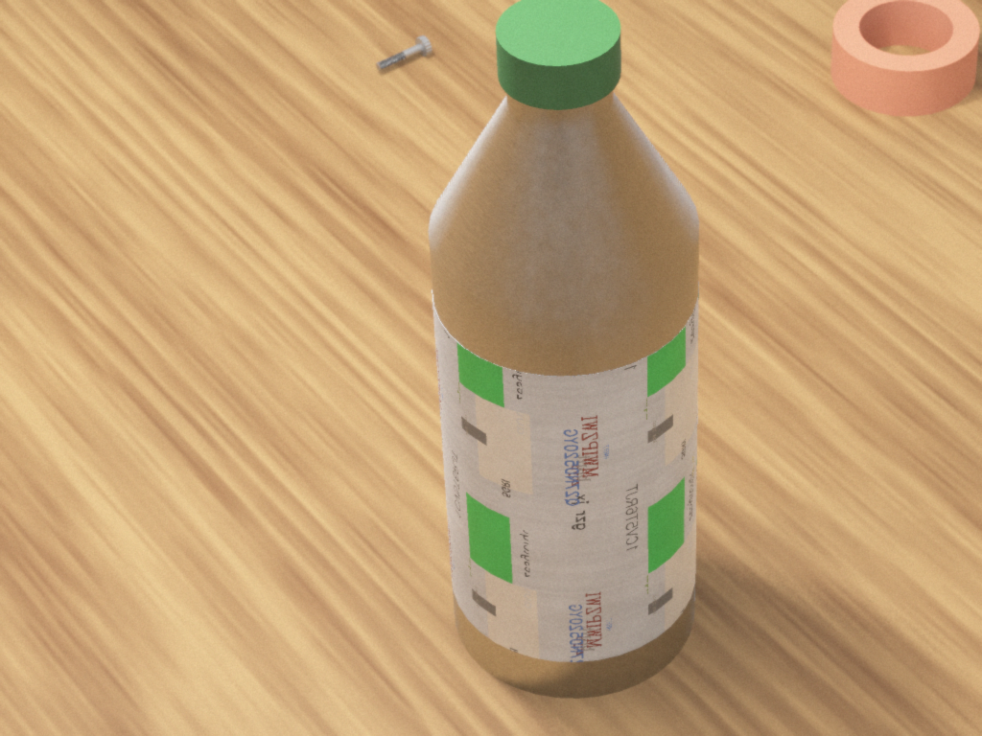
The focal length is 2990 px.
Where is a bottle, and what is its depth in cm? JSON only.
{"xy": [568, 371], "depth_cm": 74.2}
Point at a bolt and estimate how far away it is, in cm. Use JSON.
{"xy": [419, 47], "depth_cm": 104.4}
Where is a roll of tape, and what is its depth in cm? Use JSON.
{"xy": [904, 75], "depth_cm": 100.0}
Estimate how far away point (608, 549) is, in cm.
78.6
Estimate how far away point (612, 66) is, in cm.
71.1
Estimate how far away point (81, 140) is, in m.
1.019
